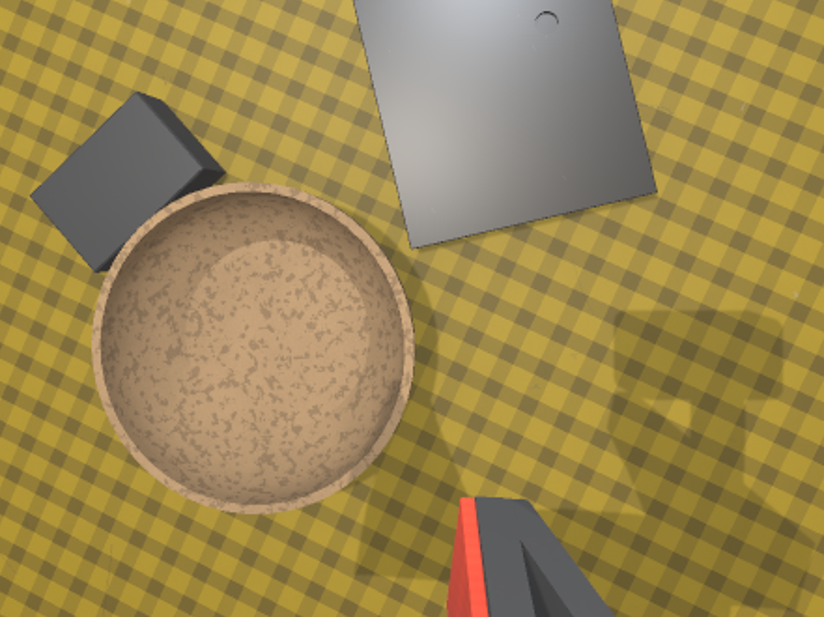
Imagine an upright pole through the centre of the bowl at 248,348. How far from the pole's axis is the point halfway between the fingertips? 6.3 cm
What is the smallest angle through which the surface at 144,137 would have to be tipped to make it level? 0 deg
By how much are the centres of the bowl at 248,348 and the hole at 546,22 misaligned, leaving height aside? 17.3 cm
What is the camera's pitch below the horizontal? 82 deg
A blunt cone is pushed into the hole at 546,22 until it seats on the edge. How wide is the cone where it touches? 0.9 cm
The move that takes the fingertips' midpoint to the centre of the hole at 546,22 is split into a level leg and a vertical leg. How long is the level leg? 12.3 cm
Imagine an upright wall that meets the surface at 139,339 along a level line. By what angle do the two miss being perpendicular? 62 deg
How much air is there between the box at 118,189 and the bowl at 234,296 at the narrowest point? 0.8 cm
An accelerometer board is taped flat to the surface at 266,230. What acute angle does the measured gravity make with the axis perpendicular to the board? 44 deg
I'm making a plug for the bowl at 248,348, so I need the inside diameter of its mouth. 12.2 cm
